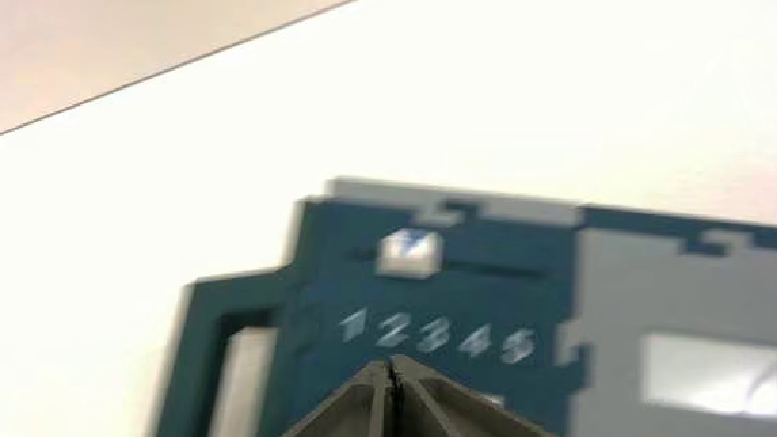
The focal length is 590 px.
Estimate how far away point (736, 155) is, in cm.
32.6
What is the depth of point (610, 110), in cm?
34.3
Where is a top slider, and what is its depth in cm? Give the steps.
Position in the image: (408, 254)
Endpoints: (377, 253), (442, 253)
Apparent span = 442 - 377 = 65 px
Physical span ≈ 2.5 cm
Depth = focal length · physical span / apparent span = 590 · 2.5 / 65 = 22.7 cm
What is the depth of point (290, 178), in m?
0.35
